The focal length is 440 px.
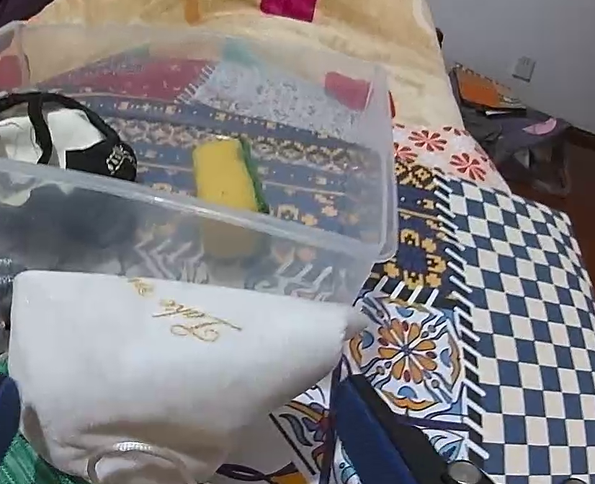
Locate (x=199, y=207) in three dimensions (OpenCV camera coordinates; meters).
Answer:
(-0.030, -0.011, 0.133)

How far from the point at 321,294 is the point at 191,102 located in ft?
0.676

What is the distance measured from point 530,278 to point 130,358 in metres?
0.242

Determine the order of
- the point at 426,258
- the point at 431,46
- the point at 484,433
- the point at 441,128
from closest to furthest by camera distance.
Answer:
the point at 484,433, the point at 426,258, the point at 441,128, the point at 431,46

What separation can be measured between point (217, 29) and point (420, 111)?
11.24 inches

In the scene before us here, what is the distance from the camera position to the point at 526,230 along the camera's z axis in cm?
28.6

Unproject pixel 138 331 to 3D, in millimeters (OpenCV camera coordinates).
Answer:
(-41, 24, 111)

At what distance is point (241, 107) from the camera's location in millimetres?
299

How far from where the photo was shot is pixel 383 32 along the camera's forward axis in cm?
65.0

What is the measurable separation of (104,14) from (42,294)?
671mm

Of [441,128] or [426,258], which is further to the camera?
[441,128]

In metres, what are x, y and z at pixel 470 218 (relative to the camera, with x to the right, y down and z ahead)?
(0.116, -0.016, 0.280)

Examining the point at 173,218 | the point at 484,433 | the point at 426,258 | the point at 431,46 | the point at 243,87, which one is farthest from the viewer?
the point at 431,46

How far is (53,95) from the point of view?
23.4 cm

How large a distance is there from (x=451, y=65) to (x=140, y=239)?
5.437 feet

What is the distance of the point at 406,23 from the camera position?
2.195 feet

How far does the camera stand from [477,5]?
134.2 centimetres

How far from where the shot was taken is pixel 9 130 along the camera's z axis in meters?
0.217

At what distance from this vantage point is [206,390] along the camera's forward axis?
101 mm

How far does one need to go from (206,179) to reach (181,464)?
5.18 inches

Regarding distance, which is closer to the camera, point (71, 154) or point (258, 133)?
point (71, 154)

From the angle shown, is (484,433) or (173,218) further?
(484,433)

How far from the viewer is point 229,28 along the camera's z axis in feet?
1.814
